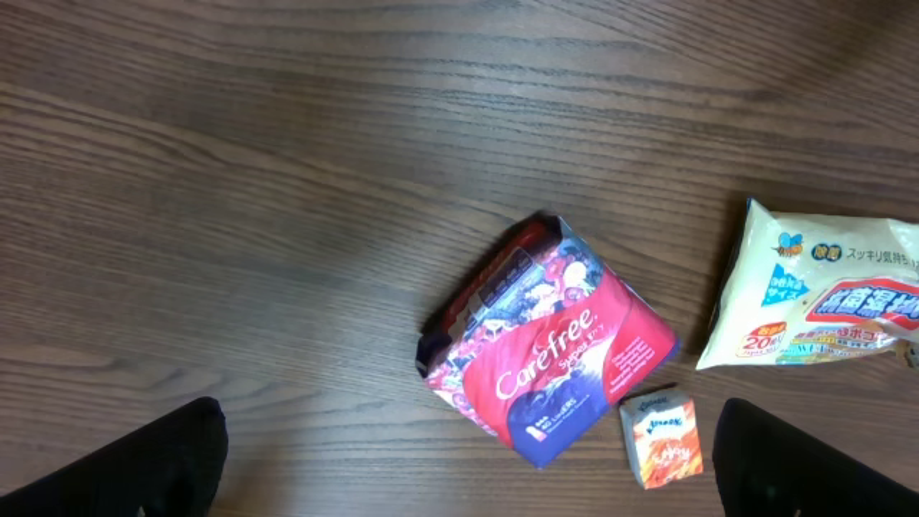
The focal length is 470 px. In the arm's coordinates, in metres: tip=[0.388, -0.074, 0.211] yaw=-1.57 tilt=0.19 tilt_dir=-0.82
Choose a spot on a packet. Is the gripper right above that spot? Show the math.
Packet: at (540, 343)
Spot straight below the gripper: (412, 204)
Offset right in the image ≈ 0.072 m
Offset up in the image ≈ -0.073 m
Image right, in the arm's axes = (cos(yaw), sin(yaw)) = (cos(-1.57), sin(-1.57)) = (0.001, -1.000)
Image up, in the arm's axes = (-sin(yaw), cos(yaw)) = (1.000, 0.001)
Move = offset right * image right + offset up * image up = 0.072 * (0.001, -1.000) + (-0.073) * (1.000, 0.001) = (-0.073, -0.072) m
Goal = tip + move = (0.388, -0.074) + (-0.073, -0.072) = (0.315, -0.146) m
Length of the move = sqrt((-0.073)^2 + (-0.072)^2) = 0.103 m
Lined up (within 0.02 m)? 0.103 >= 0.02, so no
